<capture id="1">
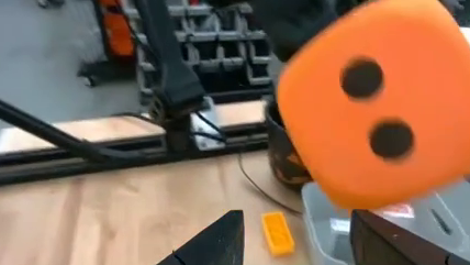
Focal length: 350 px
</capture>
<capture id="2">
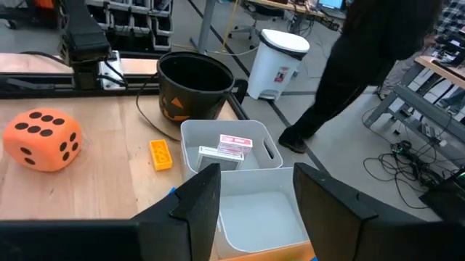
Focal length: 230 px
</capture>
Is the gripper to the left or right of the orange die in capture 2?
right

